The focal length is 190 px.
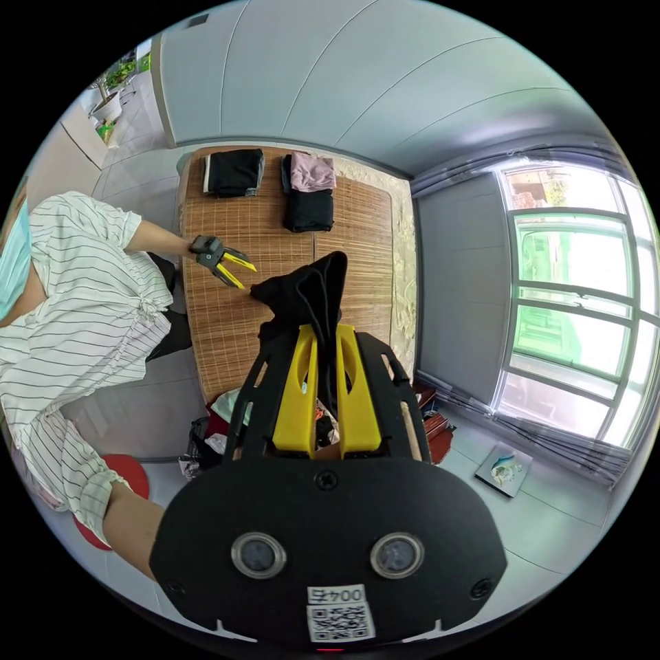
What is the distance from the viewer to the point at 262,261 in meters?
1.100

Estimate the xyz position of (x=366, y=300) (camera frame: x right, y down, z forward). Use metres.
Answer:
(0.272, -0.262, 1.487)

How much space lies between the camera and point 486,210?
1.355 meters

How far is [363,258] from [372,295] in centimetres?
30.3

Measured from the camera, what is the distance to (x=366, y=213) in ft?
4.261

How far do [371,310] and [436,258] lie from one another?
4.298 ft

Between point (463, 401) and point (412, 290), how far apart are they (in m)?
1.636

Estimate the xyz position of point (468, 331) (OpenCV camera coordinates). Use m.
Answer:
(1.569, -0.018, 1.884)

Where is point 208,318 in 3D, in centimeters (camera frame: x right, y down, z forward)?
(-76.7, -9.0, 104.2)

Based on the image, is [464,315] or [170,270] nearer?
[170,270]

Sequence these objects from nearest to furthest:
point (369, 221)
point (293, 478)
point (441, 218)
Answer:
point (293, 478)
point (369, 221)
point (441, 218)

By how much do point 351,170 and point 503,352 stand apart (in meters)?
2.205

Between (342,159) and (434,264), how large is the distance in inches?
65.34

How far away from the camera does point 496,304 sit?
1.535 m

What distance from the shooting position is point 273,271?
1145 millimetres

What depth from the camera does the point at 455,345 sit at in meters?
2.070

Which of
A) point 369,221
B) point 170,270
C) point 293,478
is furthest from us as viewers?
point 369,221

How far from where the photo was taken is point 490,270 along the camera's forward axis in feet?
4.945

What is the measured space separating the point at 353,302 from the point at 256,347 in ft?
2.567

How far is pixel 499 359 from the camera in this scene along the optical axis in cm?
159.6

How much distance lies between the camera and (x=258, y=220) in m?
1.011

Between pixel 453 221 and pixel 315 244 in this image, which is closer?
pixel 315 244

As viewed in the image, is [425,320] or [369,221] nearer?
[369,221]
